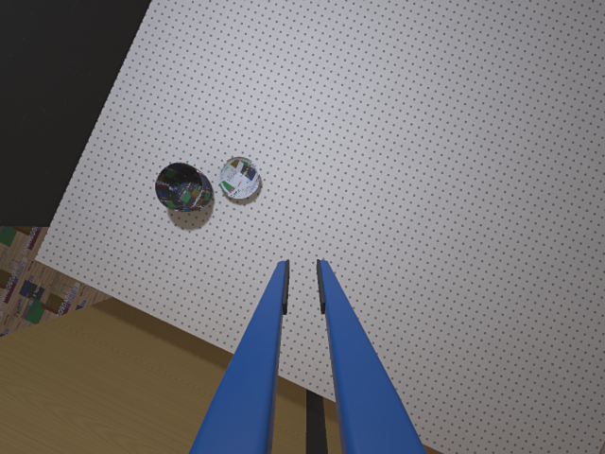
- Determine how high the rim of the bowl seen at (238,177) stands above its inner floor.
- 19 mm
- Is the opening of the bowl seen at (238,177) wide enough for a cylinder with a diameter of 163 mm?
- No
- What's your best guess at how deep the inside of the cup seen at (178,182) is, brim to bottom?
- 56 mm
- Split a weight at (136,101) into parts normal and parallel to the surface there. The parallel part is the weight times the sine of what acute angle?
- 0°
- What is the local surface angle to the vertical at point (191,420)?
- 0°
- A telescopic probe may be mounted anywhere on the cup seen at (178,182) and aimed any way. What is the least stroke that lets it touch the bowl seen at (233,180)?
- 16 mm
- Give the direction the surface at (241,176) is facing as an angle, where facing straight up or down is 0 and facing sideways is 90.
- 2°
